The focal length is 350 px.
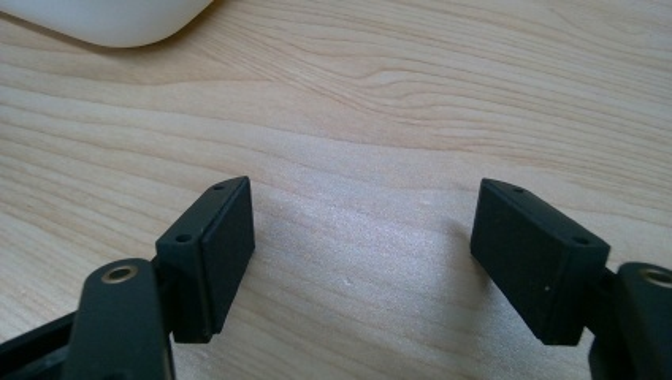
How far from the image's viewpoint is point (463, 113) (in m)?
0.139

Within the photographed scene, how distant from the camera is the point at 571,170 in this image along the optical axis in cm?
12.7

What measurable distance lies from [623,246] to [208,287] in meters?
0.130

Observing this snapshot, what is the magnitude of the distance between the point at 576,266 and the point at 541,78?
113mm

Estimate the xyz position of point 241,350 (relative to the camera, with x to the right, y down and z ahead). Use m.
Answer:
(-0.027, 0.047, 0.100)

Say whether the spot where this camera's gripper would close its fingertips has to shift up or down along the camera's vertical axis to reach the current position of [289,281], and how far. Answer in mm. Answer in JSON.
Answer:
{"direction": "down", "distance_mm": 22}

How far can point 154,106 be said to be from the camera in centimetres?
13.9

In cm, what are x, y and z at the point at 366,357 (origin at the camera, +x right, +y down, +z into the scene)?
(0.9, 4.9, 10.0)

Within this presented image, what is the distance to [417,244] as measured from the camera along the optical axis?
11.5 cm

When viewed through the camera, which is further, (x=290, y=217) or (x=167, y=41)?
(x=167, y=41)

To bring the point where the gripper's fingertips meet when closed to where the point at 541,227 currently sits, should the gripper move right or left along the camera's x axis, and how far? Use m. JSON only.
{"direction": "right", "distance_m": 0.033}

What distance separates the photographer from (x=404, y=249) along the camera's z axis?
0.373ft

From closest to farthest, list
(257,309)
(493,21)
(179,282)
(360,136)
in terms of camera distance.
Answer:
(179,282) < (257,309) < (360,136) < (493,21)

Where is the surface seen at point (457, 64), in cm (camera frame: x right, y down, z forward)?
(5.3, -5.5, 15.1)

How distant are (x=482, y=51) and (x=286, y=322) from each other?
5.51 inches

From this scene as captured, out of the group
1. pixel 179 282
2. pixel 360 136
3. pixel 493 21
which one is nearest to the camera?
pixel 179 282

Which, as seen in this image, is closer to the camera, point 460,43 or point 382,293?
point 382,293

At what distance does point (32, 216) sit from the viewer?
116 millimetres

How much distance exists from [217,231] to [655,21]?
0.710 feet

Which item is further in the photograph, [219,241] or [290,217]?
[290,217]

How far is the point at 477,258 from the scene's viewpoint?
10.4cm

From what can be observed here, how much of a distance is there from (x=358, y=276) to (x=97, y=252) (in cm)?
8.5

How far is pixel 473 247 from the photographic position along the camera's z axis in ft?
0.352

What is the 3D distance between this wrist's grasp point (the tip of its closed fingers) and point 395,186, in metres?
0.019

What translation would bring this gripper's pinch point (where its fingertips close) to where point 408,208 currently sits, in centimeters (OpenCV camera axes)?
(1.6, 0.0, 0.8)

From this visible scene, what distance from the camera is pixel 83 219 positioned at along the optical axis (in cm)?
11.6

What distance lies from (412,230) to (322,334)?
0.045m
